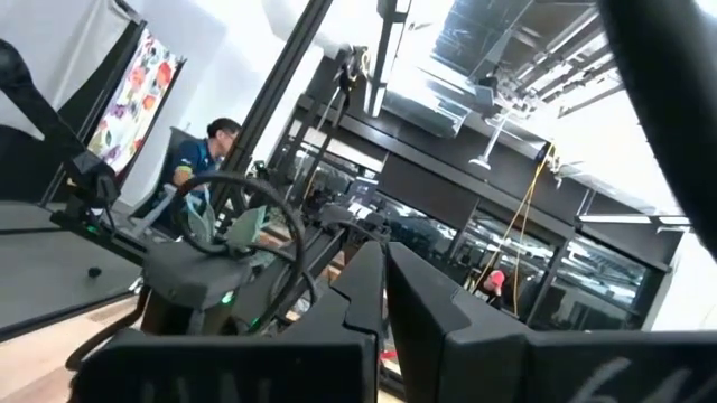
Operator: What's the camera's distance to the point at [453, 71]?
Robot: Around 318.7 cm.
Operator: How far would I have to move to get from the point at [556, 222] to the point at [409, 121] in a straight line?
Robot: Around 202.8 cm.
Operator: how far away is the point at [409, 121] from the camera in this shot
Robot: It's 417.7 cm away.
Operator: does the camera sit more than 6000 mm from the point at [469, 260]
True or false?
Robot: false
